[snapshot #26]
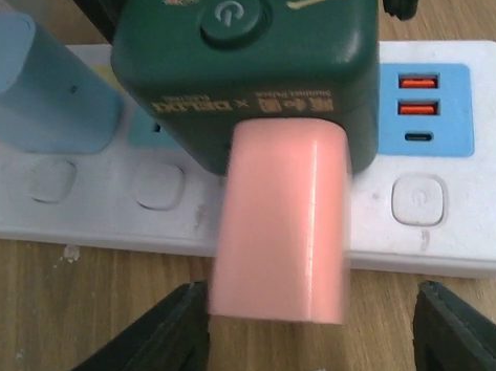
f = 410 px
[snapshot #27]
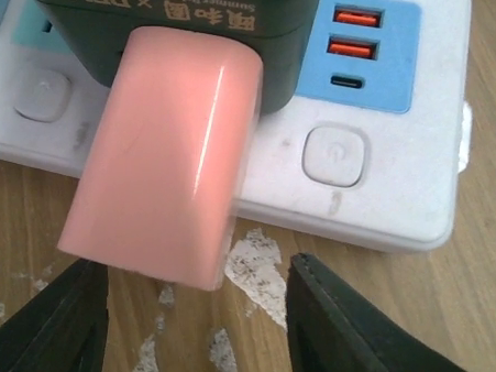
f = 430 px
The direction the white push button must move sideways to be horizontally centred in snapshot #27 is left.
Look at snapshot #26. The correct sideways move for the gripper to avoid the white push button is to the left.
